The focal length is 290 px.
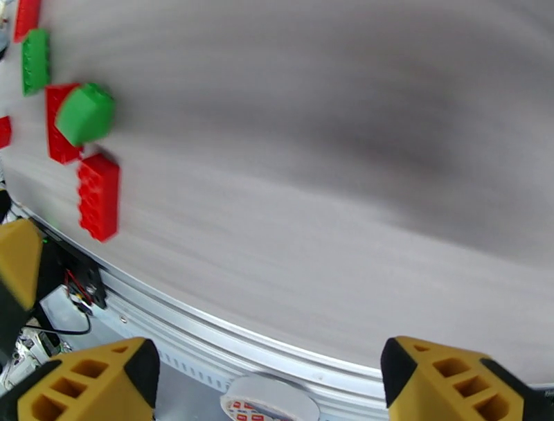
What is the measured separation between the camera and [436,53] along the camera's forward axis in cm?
9.3

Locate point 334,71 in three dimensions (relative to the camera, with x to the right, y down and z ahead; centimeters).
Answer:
(2.6, -6.1, 11.3)

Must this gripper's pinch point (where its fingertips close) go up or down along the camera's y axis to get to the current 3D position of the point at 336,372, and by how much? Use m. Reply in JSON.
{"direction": "down", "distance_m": 0.071}

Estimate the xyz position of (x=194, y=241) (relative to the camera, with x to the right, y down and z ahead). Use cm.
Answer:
(-5.2, 1.8, 18.6)

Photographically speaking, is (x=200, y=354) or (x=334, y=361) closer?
(x=334, y=361)

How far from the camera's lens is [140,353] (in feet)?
0.26

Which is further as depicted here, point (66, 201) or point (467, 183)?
point (66, 201)

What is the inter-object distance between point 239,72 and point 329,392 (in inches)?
9.46

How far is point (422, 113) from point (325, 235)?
7.7cm

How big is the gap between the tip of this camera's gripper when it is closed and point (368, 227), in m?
0.08

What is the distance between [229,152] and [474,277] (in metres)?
0.15

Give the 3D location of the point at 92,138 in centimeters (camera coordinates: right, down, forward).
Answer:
(-12.6, -5.2, 16.7)

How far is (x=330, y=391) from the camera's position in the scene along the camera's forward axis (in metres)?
0.20

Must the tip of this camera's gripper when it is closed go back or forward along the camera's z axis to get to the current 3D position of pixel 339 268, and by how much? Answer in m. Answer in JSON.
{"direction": "forward", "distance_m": 0.063}

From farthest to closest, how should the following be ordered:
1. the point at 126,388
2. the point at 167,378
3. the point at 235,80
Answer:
the point at 167,378
the point at 235,80
the point at 126,388

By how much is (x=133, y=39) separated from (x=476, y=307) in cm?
26.2

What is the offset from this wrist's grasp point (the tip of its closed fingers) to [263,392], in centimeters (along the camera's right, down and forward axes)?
(-1.1, 9.8, 11.7)

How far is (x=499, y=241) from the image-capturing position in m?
0.11

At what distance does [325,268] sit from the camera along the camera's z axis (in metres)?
0.16

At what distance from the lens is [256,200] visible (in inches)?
6.10

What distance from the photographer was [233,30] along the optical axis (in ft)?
0.39

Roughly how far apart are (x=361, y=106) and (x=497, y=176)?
0.07 m

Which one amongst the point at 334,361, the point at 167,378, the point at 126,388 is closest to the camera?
the point at 126,388

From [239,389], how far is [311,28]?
10.23 inches

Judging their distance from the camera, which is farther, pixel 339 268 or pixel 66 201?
pixel 66 201

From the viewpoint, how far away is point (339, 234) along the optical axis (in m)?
0.14

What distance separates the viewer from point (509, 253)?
111 millimetres
